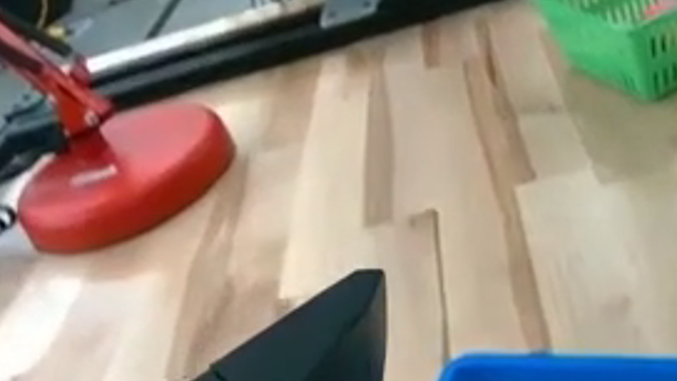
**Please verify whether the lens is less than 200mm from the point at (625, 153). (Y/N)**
N

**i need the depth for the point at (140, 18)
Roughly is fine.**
The camera is 396cm from the point at (140, 18).

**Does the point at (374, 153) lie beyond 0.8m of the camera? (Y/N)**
N

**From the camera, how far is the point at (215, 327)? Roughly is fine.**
43cm.

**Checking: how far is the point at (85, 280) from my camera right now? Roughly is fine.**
52cm, roughly.

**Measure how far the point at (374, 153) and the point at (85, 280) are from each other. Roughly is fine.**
The distance is about 19cm.

